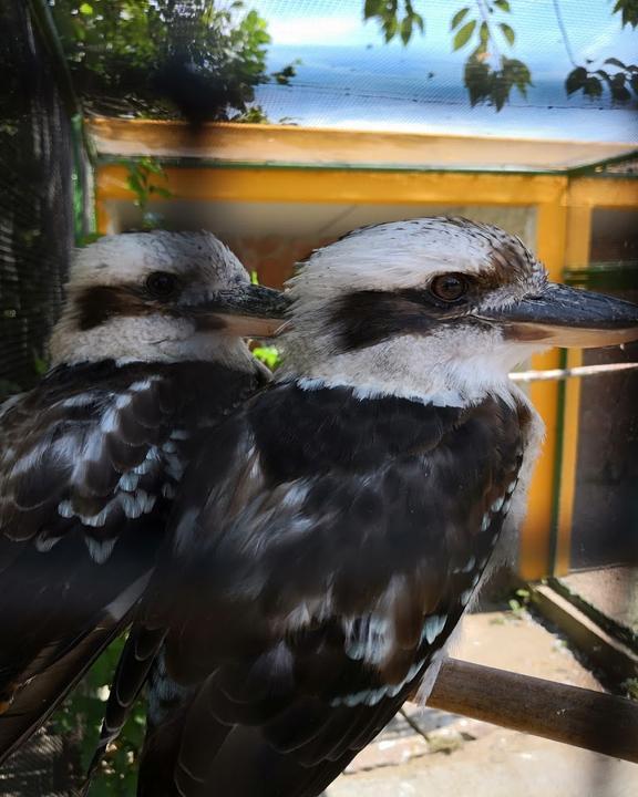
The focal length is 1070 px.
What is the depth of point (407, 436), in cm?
34.0
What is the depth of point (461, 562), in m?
0.33
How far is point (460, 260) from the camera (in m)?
0.35
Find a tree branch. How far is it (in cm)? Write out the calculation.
Position in the image: (538, 707)
Edge pixels: (436, 681), (636, 734)
Size in pixels = sqrt((636 - 436)^2 + (734 - 681)^2) = 207 px
Physical size: about 7.5 cm
Distance from the camera = focal length * physical size / size in pixels = 1070 * 7.5 / 207 = 38.8 cm
